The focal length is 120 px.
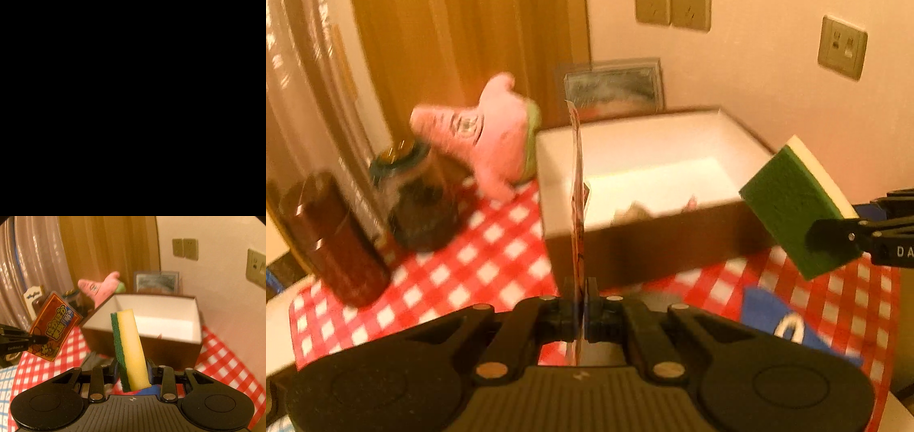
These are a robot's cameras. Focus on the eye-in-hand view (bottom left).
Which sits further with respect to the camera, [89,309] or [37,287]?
[37,287]

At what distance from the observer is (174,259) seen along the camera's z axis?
51.0cm

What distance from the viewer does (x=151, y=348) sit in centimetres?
29.6

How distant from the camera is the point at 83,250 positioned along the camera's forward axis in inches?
19.04

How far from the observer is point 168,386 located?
66mm

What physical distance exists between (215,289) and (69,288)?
1473 millimetres

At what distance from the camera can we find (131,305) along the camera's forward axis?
527 millimetres

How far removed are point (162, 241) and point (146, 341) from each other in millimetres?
581

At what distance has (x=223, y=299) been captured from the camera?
325 millimetres

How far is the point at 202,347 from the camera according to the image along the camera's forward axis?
1.211 feet

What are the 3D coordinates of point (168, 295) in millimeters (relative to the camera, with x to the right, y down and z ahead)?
(135, -136, 445)

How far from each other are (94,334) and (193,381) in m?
0.311

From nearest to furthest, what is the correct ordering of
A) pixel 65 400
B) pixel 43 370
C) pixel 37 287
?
pixel 65 400 → pixel 43 370 → pixel 37 287

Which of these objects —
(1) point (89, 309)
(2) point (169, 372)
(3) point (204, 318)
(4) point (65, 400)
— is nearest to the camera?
(4) point (65, 400)

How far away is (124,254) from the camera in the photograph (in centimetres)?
56.2

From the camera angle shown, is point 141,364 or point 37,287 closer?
point 141,364

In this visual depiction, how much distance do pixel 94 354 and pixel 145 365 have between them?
0.309 meters

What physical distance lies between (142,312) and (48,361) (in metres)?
0.448

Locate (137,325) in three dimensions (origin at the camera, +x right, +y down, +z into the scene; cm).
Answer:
(1.9, -2.1, 50.6)

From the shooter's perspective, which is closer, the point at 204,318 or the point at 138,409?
the point at 138,409

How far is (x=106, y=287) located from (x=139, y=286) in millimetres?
159

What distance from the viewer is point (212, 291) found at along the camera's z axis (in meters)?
0.367

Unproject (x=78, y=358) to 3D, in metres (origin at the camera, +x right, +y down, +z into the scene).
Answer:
(-0.194, 0.100, 0.409)
